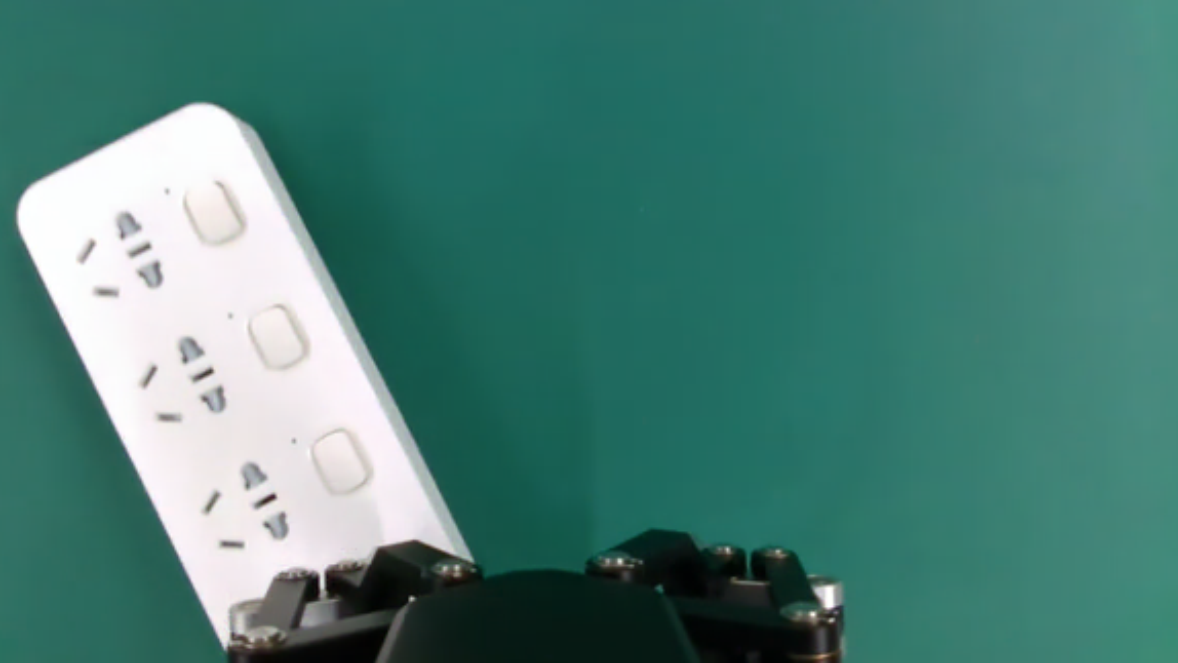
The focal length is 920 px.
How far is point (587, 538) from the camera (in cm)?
30.6
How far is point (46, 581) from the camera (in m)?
0.303
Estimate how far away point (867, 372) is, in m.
0.309
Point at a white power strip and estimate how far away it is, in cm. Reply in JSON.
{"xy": [173, 251], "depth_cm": 28.1}
